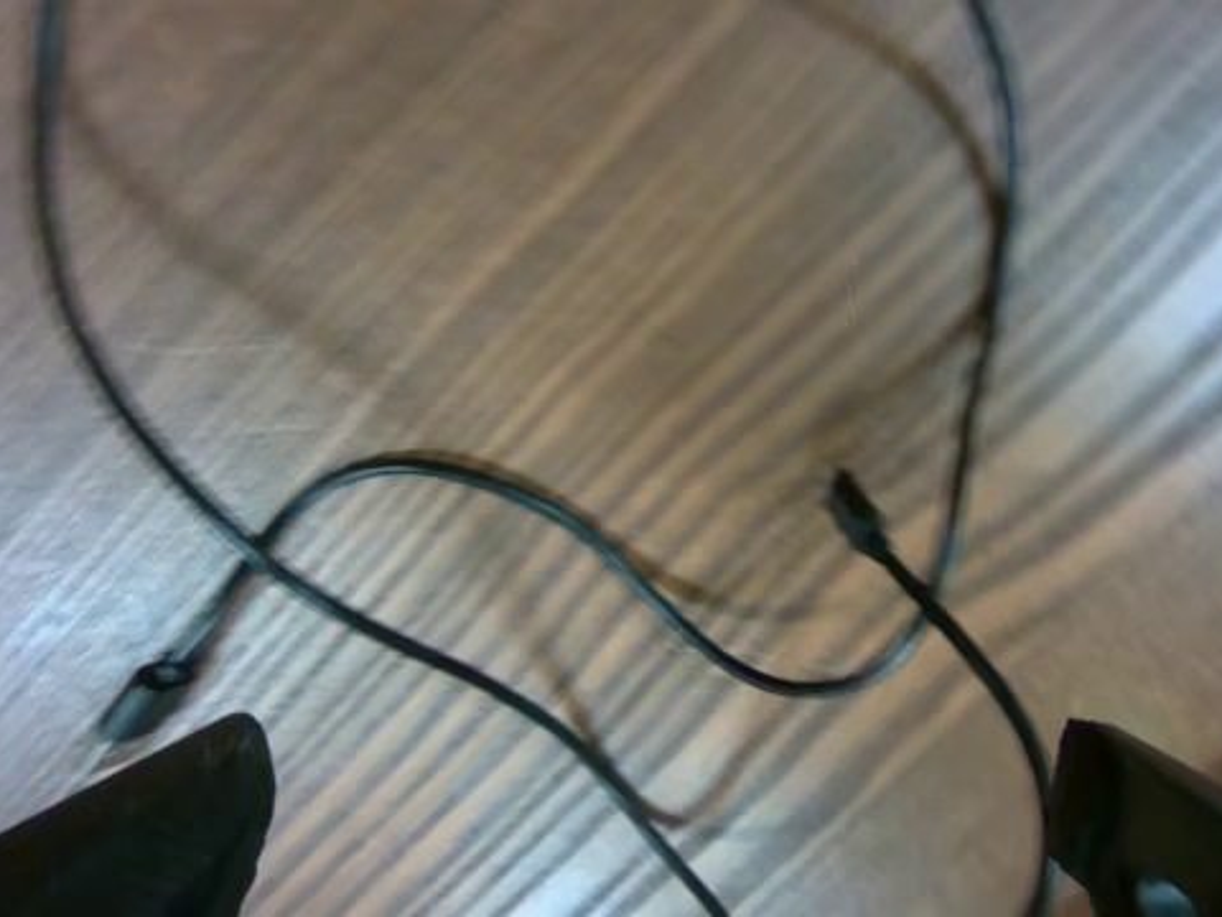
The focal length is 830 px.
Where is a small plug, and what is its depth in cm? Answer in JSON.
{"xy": [854, 513], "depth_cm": 18.3}
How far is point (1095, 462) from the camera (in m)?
0.18
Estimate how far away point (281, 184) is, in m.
0.16
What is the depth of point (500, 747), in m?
0.19
